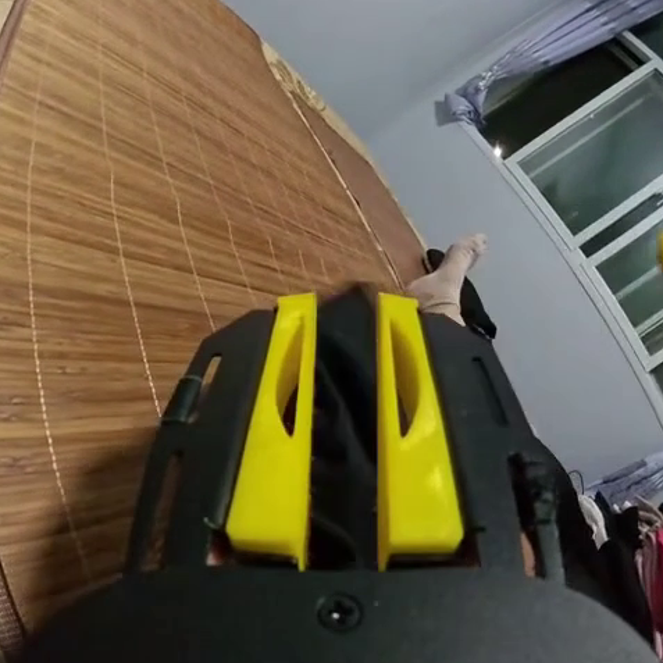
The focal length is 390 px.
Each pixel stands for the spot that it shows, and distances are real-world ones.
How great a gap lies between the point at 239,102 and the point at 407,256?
106.6cm

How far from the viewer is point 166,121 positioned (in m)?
0.593

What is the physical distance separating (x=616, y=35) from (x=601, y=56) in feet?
1.198

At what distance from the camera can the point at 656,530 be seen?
3.094ft

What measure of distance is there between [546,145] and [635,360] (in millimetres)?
2342

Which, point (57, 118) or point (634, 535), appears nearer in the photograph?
point (57, 118)

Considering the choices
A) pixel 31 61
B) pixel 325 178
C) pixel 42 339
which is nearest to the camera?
pixel 42 339

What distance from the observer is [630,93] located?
2990 millimetres

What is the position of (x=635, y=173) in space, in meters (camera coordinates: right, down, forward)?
(3.060, -1.545, 3.005)

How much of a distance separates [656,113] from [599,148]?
0.852 m

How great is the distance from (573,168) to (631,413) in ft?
8.069

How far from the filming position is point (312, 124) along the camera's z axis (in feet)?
5.546

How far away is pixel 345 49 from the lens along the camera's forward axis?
117.21 inches

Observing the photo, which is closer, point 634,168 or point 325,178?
point 325,178

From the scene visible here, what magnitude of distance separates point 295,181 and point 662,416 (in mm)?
3672

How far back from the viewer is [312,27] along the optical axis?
264.5 cm

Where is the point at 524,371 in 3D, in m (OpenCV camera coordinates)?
(1.739, 0.379, 3.280)

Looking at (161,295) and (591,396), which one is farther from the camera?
(591,396)

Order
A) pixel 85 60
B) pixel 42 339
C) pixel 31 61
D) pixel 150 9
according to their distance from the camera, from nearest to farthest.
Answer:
pixel 42 339
pixel 31 61
pixel 85 60
pixel 150 9

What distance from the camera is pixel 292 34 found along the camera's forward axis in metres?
2.649

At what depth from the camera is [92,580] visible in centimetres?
20.4

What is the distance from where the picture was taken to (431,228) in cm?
377.3

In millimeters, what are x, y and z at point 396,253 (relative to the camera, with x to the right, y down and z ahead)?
(271, -323, 1591)
